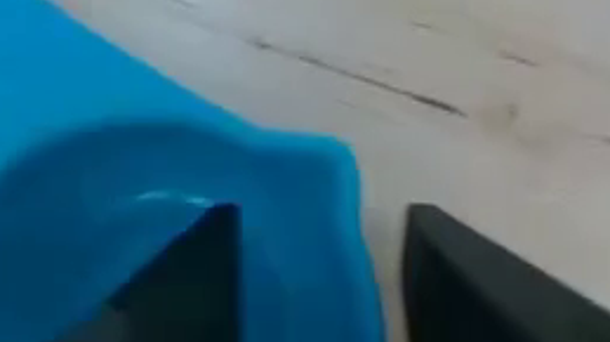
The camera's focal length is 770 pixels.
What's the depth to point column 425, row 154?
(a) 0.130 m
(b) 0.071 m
(a) 0.130 m
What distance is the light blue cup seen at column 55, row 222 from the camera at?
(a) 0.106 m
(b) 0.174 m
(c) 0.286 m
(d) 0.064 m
(a) 0.106 m
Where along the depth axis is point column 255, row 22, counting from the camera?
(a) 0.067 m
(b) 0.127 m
(b) 0.127 m
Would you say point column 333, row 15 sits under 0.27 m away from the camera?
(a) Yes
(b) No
(a) Yes
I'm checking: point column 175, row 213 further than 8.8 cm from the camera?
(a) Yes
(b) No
(a) Yes
